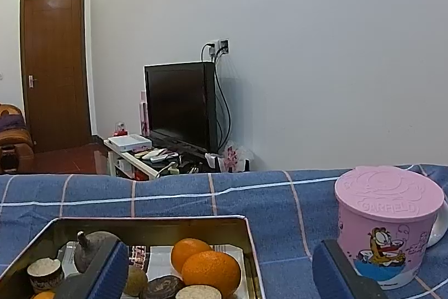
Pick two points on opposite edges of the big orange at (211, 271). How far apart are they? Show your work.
Physical size: about 4.6 cm
Opposite edges: (185, 261), (239, 282)
Size in pixels = sqrt((239 - 185)^2 + (282 - 261)^2) = 58 px
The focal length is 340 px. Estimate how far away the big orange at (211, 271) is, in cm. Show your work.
Depth = focal length * physical size / size in pixels = 340 * 4.6 / 58 = 27.0 cm
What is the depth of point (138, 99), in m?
2.83
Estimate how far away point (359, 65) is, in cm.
105.4
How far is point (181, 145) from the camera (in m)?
1.89
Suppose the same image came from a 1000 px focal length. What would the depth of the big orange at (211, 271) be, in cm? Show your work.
Depth = focal length * physical size / size in pixels = 1000 * 4.6 / 58 = 79.3 cm
